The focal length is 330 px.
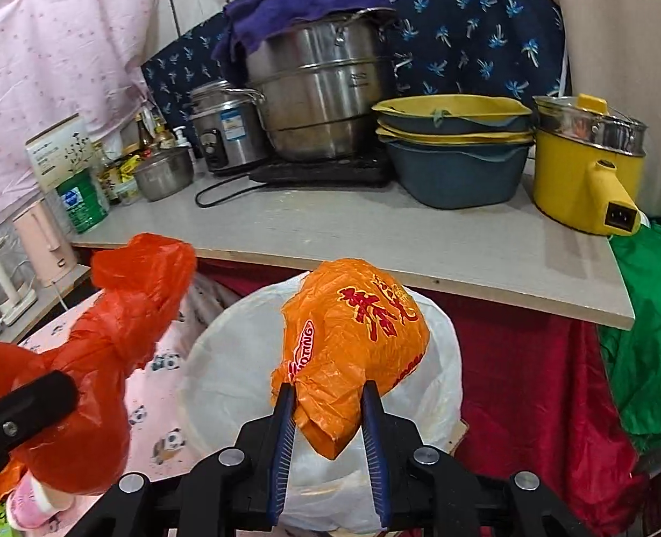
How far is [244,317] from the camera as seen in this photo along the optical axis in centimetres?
36.2

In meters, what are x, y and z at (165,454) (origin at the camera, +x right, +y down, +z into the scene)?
(-0.138, 0.150, 0.221)

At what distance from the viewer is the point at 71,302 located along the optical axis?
0.696 meters

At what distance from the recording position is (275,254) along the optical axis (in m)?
0.417

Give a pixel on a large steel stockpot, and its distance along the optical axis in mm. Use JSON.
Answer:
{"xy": [321, 96], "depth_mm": 509}

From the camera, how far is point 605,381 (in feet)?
1.211

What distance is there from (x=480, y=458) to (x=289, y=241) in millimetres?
510

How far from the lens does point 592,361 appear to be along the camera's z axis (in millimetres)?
376

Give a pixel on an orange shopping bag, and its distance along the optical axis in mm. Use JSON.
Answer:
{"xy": [352, 338], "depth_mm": 127}

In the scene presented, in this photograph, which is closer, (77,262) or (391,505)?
(391,505)

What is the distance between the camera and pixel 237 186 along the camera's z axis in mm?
725

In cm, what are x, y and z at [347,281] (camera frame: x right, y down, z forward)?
(0.8, 0.6, 16.4)

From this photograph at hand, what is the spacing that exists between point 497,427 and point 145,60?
167.3 centimetres

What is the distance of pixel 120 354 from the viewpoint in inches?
5.20

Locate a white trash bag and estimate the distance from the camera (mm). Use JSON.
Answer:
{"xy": [240, 348], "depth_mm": 360}

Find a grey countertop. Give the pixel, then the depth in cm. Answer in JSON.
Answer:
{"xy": [326, 241], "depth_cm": 42.1}

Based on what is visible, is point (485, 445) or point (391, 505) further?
point (485, 445)

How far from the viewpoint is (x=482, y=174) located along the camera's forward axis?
1.289 ft

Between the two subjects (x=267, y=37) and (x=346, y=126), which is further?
(x=346, y=126)

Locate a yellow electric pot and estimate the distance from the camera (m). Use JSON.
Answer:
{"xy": [589, 176], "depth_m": 0.296}

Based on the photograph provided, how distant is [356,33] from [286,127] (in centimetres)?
21.2

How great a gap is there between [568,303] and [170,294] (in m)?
0.323
